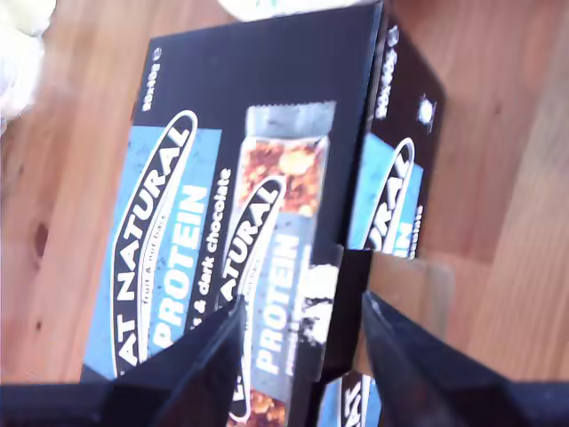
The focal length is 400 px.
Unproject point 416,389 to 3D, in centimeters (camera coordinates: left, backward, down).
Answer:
(-2.7, -8.8, 3.7)

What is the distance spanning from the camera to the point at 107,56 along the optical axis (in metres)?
0.407

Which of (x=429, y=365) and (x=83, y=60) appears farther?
(x=83, y=60)

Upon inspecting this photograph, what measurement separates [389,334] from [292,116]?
9.5cm

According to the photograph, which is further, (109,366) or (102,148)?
(102,148)

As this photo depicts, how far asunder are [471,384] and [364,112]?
0.328ft

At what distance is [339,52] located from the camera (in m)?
0.153

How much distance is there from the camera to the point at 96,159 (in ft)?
1.304

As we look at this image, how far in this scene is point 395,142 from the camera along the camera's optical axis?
0.169 m

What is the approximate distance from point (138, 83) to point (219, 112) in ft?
0.757

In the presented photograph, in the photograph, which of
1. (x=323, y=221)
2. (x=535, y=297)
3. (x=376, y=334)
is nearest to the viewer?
(x=376, y=334)

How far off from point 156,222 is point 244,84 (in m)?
0.080

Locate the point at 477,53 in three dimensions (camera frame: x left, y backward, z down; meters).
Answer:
(-0.099, -0.213, -0.087)

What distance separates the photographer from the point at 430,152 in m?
0.208

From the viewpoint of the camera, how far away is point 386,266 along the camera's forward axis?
6.35 inches

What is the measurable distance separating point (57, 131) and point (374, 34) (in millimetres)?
416

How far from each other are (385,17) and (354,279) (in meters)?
0.098

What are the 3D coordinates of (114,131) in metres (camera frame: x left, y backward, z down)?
(0.169, -0.387, -0.084)

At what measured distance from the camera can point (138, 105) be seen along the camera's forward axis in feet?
0.726

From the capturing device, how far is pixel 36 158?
0.465m

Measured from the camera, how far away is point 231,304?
122 mm

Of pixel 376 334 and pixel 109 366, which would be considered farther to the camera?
pixel 109 366

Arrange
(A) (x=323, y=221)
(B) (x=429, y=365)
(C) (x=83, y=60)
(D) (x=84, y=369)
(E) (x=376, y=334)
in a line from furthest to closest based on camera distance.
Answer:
(C) (x=83, y=60) > (D) (x=84, y=369) > (A) (x=323, y=221) > (E) (x=376, y=334) > (B) (x=429, y=365)
